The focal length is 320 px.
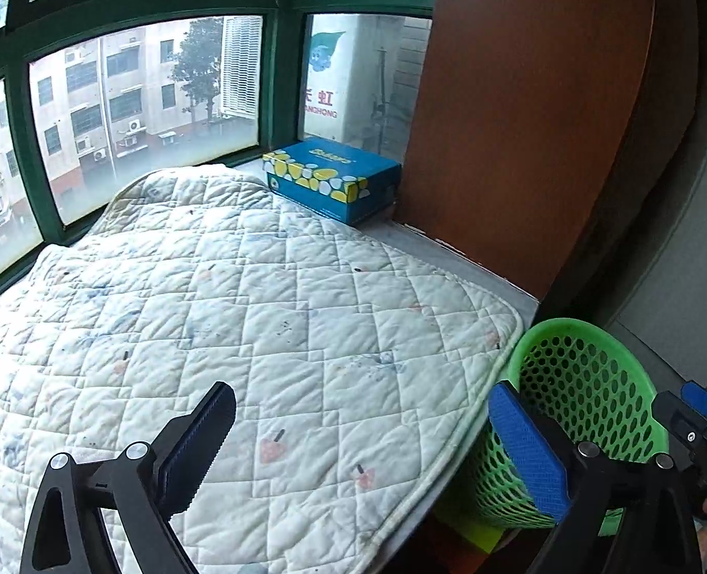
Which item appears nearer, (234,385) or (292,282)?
(234,385)

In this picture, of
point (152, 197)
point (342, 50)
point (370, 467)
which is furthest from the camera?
point (342, 50)

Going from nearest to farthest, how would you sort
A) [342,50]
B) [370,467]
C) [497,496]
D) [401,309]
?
1. [370,467]
2. [497,496]
3. [401,309]
4. [342,50]

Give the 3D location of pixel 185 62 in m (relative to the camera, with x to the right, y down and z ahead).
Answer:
(-0.374, -0.502, 0.501)

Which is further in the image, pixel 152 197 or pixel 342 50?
pixel 342 50

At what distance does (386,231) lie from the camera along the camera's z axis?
0.544 meters

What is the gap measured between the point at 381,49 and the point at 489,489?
1.168m

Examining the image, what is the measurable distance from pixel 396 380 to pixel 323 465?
122 mm

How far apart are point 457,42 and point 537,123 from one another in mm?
160

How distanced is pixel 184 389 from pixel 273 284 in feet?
0.607

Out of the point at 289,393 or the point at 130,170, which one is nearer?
the point at 289,393

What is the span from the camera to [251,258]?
0.453 meters

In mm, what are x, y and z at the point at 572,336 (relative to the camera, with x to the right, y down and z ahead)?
(288, 64, 342)

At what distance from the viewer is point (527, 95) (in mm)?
312

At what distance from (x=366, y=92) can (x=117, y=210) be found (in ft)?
2.728

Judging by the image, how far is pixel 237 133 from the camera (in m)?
0.736

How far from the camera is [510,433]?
0.293 feet

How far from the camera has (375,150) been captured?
1.092 metres

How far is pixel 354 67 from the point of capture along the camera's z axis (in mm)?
820

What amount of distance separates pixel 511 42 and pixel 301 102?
618mm

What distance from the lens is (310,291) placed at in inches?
16.36

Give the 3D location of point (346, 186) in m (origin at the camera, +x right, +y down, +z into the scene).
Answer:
(-0.011, -0.156, 0.478)

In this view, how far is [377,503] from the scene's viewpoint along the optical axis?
9.00 inches
